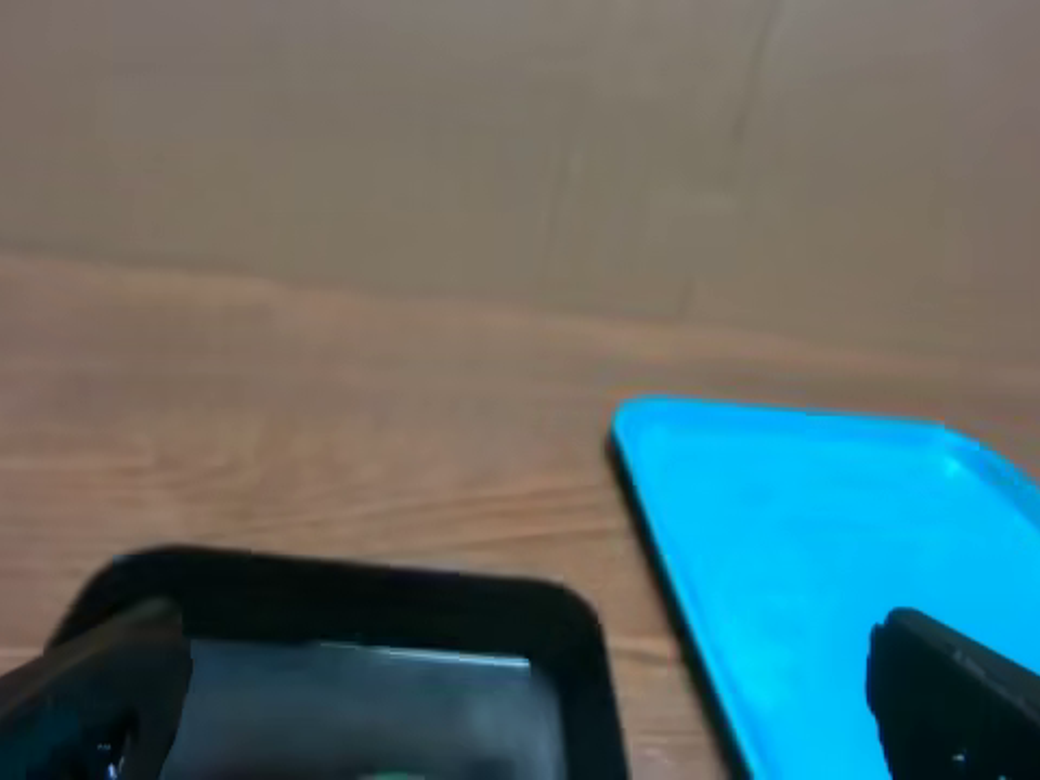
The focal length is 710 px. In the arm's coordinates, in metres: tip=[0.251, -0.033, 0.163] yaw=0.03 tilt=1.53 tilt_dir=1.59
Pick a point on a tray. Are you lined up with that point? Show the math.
Tray: at (828, 518)
Spot straight below the gripper: below the image
Gap right in the image ≈ 0.218 m
Gap up in the image ≈ 0.274 m
Image right, in the arm's axes = (cos(yaw), sin(yaw)) = (cos(0.03), sin(0.03)) = (1.000, 0.030)
Image up, in the arm's axes = (-sin(yaw), cos(yaw)) = (-0.030, 1.000)
Move = gap right × image right + gap up × image up = 0.218 × (1.000, 0.030) + 0.274 × (-0.030, 1.000) = (0.210, 0.281) m
Goal = tip + move = (0.251, -0.033) + (0.210, 0.281) = (0.461, 0.248) m
Length of the move = √(0.210² + 0.281²) = 0.351 m
Lined up (within 0.02 m)? 0.351 ≥ 0.02, so no
